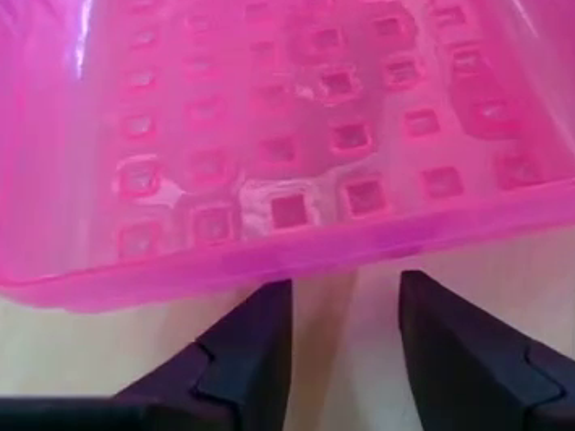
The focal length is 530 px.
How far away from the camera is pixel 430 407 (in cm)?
8.8

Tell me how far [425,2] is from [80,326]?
136 millimetres

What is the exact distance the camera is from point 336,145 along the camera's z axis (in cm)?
13.9

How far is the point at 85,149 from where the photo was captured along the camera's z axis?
152 mm

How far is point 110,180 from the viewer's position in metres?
0.145

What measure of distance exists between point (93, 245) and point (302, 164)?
57 mm

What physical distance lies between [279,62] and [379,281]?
0.075m

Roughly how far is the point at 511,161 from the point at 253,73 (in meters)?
0.077

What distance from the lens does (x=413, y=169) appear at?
13.2 cm

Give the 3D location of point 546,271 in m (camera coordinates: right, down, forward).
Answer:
(0.059, 0.013, 0.117)

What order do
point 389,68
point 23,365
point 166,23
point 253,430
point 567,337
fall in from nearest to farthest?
1. point 253,430
2. point 567,337
3. point 23,365
4. point 389,68
5. point 166,23

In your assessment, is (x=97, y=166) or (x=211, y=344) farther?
(x=97, y=166)

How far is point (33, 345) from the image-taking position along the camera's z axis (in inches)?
5.20

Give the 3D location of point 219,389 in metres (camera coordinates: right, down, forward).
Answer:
(-0.008, 0.021, 0.062)

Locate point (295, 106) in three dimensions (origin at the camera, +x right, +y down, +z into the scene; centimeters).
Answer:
(0.2, -3.1, 14.8)

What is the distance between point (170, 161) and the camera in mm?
145

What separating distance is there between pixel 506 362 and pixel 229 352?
37mm

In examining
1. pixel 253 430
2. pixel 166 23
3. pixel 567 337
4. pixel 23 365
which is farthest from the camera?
pixel 166 23

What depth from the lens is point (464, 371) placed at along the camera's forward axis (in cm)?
7.4

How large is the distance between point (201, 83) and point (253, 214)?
5.1 cm

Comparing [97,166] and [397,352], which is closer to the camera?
[397,352]

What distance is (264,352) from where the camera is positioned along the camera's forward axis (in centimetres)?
7.3
